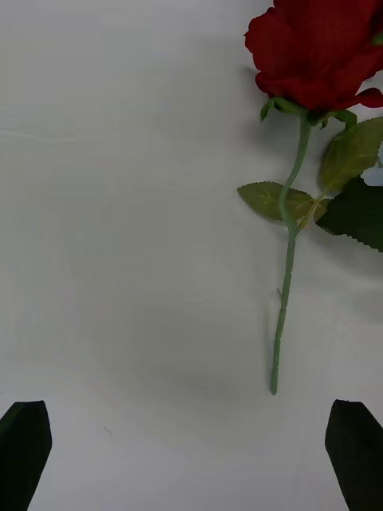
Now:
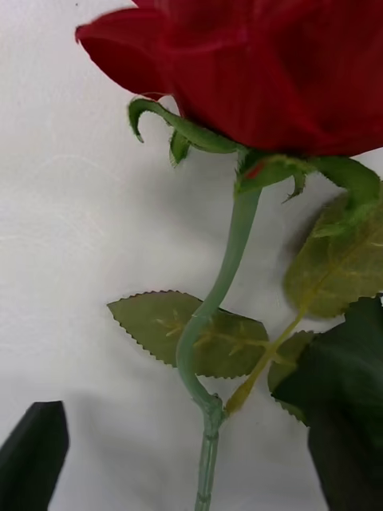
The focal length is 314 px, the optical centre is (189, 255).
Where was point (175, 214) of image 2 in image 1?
[262, 146]
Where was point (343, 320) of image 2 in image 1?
[346, 192]
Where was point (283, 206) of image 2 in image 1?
[313, 137]
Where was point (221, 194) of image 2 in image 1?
[283, 134]
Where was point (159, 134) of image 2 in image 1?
[252, 106]
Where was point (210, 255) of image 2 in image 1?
[279, 166]
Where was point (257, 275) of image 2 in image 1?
[302, 173]
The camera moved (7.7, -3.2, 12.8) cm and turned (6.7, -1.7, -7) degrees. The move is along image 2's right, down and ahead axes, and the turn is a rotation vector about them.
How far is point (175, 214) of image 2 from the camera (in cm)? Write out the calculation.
In image 1: (262, 146)
Lens distortion: small
With the camera's turn undone = (262, 146) rotated by (-6.7, 1.7, 7) degrees = (280, 195)
Parallax in x = 280 - 175 = 105 px
Pixels from centre = 280 - 189 = 91 px
Depth = (focal length * move right - pixels from centre * move ahead) / parallax = (314 * 7.7 - 91 * 12.8) / 105 = (2417.8 - 1164.8) / 105 = 1253 / 105 = 11.9 cm
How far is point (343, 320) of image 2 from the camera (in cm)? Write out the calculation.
In image 1: (346, 192)
Lens distortion: small
With the camera's turn undone = (346, 192) rotated by (-6.7, 1.7, 7) degrees = (360, 249)
Parallax in y = 249 - 320 = -71 px
Pixels from centre = 249 - 255 = -6 px
Depth = (focal length * move down - pixels from centre * move ahead) / parallax = (314 * (-3.2) - (-6) * 12.8) / (-71) = (-1004.8 - (-76.8)) / (-71) = -928 / (-71) = 13.1 cm
